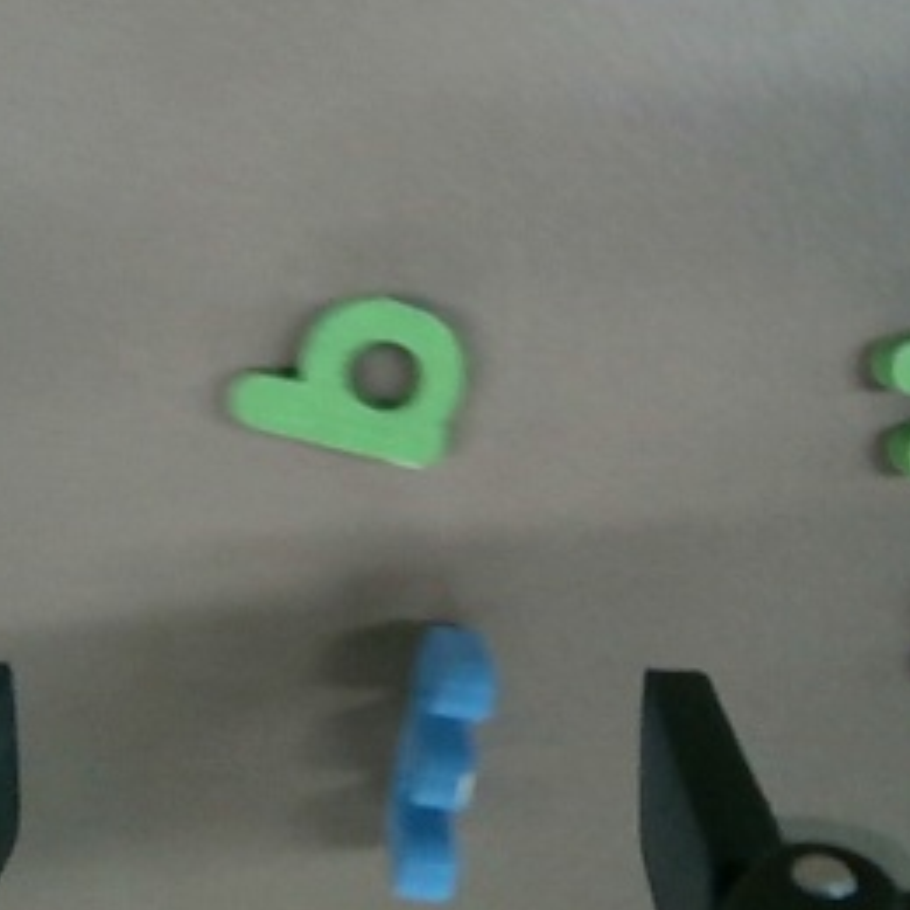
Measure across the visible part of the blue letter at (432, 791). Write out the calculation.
Actual span ≈ 3.8 cm
Opposite edges: (412, 897), (463, 629)
Span in pixels = √((463 - 412)² + (897 - 629)²) = 273 px
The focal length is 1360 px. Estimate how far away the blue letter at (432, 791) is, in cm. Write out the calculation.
Distance = focal length × actual span / span in pixels = 1360 × 3.8 / 273 = 18.9 cm
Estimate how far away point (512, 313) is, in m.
0.209
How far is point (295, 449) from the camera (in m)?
0.208
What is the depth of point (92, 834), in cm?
21.0
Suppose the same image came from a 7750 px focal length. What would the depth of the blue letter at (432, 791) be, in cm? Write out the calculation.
Distance = focal length × actual span / span in pixels = 7750 × 3.8 / 273 = 107.9 cm
